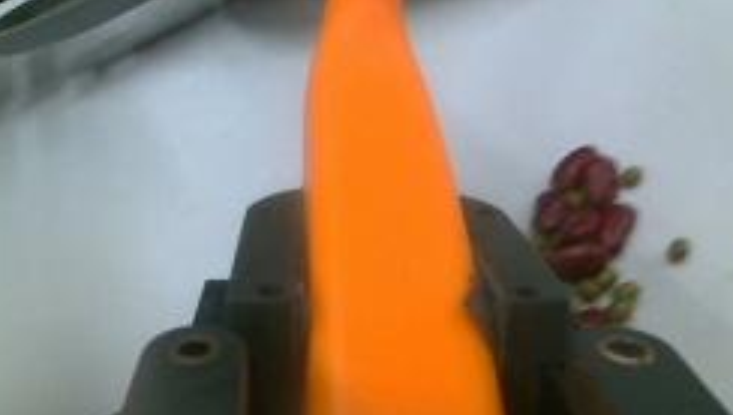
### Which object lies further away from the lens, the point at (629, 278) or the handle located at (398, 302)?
The point at (629, 278) is the farther one.

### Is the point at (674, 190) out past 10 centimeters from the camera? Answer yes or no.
yes

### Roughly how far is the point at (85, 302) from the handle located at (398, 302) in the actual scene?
~14.3 centimeters

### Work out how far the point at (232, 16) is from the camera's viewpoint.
The camera is 28.7 centimeters from the point at (232, 16).

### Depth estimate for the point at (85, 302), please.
The depth is 18.9 centimeters.

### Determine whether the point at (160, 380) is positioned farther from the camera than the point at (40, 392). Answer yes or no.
no

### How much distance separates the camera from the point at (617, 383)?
The camera is 6.6 centimeters from the point at (617, 383).

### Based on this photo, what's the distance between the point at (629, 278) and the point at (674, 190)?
2.7 centimeters or so.

